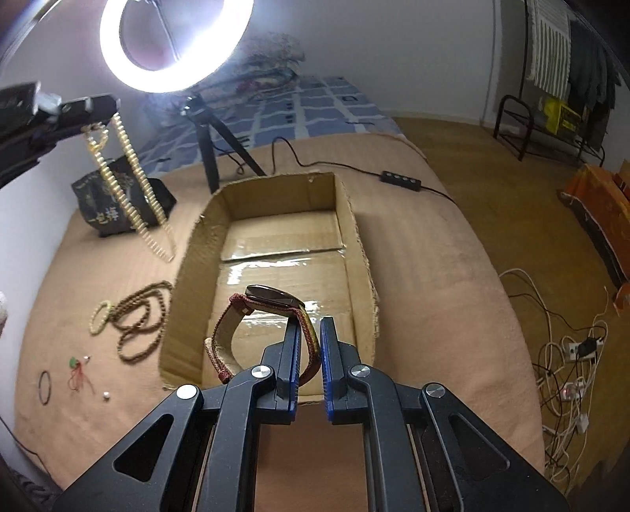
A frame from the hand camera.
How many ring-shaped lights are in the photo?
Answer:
There is one ring-shaped light.
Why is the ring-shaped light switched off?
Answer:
The ring-shaped light isn't off; it is glowing bright white.
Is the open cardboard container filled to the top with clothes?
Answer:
No, there are no clothes in the cardboard container.
If you stretched a string from pixel (x=236, y=382) straight to the box near (x=360, y=256), how long would it be?
Answer:
roughly 6.5 in
Do you think pixel (x=263, y=215) or the box near (x=360, y=256) is closer to the camera?
Answer:
the box near (x=360, y=256)
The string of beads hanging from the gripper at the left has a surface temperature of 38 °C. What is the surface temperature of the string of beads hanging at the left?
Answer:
The hanging string of beads has a surface temperature of 38 °C.
Relative to the camera, is pixel (x=278, y=444) farther off than pixel (x=236, y=382)?
Answer:
yes
